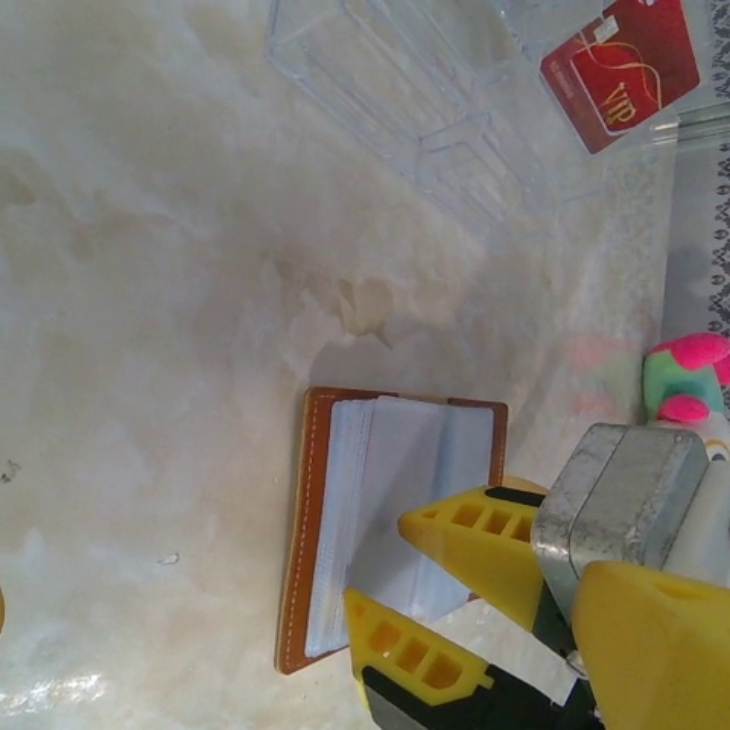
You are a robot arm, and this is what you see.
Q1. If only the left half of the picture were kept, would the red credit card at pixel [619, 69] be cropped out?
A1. Yes

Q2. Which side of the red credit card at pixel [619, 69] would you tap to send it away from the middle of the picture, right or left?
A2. Left

